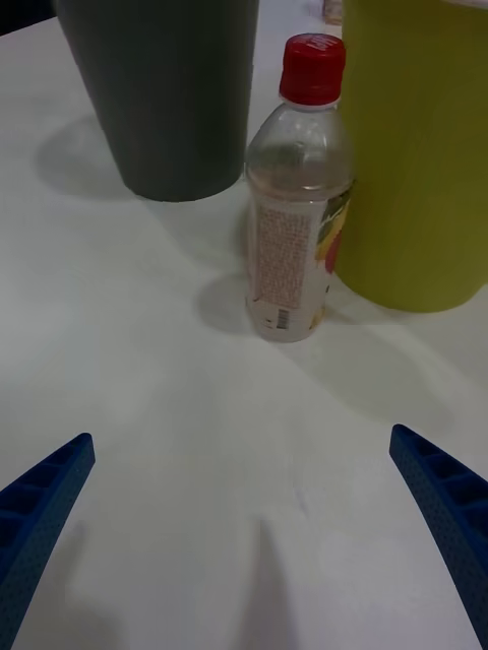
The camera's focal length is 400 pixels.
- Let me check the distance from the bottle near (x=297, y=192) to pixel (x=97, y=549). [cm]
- Looks like 24.1 centimeters.
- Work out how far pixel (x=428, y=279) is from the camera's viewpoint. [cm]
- 31.8 centimeters from the camera.
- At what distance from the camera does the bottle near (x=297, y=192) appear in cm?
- Looks like 22.0 centimeters.
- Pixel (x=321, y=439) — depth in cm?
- It's roughly 28.5 centimeters from the lens.
